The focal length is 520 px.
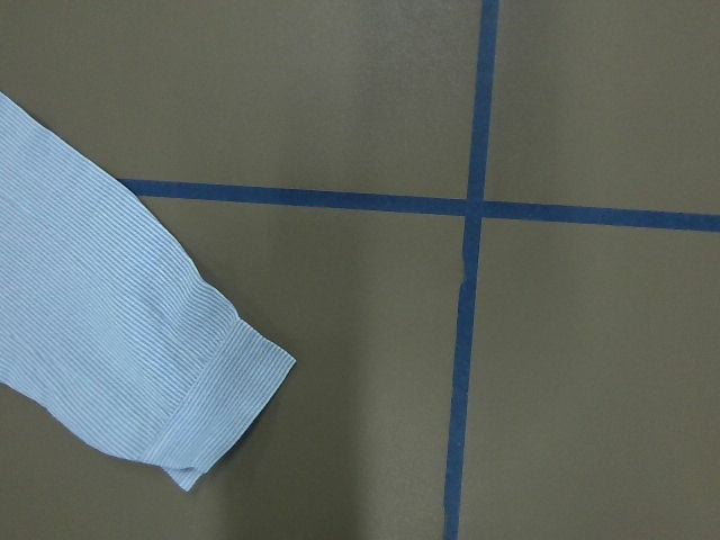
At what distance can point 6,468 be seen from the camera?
0.335 metres

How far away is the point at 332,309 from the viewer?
0.319 meters

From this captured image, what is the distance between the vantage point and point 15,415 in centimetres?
33.4

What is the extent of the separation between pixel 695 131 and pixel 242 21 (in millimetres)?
279

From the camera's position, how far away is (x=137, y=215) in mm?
324

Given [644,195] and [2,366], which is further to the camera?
[2,366]

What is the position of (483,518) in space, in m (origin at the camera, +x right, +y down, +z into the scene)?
(0.073, 0.151, 0.314)

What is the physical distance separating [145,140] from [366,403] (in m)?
0.214

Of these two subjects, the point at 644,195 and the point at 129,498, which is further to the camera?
the point at 129,498

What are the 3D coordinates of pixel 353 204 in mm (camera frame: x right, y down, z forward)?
(-5, -39, 317)

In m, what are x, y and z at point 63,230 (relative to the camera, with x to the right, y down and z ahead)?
(-0.188, -0.024, 0.329)

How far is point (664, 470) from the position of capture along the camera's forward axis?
1.007ft

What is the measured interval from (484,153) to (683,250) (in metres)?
0.129

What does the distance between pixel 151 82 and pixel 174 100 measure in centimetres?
1.9

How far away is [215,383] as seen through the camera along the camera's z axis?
322 millimetres

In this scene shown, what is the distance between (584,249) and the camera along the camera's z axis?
308mm

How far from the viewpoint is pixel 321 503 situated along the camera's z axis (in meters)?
0.321

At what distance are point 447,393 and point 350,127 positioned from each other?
172 mm

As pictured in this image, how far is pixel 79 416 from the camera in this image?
1.059 feet

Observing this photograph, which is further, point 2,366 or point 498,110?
point 2,366
